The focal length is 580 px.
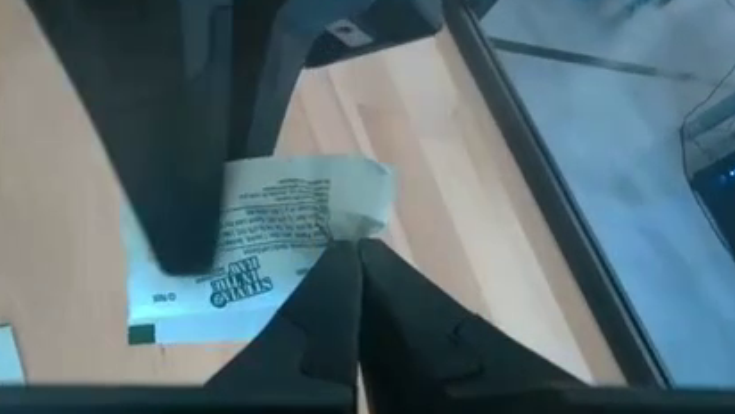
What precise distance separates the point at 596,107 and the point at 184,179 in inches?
104.22

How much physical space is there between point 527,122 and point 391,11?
13.38 inches

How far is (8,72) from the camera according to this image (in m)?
0.280

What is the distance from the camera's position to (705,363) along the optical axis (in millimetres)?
2014

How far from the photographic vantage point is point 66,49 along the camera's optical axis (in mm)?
111

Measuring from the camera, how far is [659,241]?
224.6 centimetres

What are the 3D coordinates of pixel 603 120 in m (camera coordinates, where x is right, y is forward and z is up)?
(0.955, 2.517, 0.358)

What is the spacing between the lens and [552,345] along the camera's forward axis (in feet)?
1.324

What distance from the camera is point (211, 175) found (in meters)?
0.110

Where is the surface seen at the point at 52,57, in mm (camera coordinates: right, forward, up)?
(-175, 299, 83)

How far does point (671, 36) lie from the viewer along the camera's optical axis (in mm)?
3423

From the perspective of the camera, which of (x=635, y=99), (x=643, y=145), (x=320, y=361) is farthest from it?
(x=635, y=99)

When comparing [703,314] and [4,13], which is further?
[703,314]

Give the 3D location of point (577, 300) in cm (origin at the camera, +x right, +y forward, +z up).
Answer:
(14.7, 44.1, -6.6)

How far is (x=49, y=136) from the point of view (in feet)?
0.907

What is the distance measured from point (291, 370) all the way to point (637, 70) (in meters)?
3.265

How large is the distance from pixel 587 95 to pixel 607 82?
23.1 centimetres

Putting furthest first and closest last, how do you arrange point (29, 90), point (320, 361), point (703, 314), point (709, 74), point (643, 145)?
1. point (709, 74)
2. point (643, 145)
3. point (703, 314)
4. point (29, 90)
5. point (320, 361)

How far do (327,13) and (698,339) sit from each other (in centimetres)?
224.8

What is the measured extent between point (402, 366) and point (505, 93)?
46.5 cm

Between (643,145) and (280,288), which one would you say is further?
(643,145)

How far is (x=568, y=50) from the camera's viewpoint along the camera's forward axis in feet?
8.778

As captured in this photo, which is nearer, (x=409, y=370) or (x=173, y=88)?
(x=409, y=370)
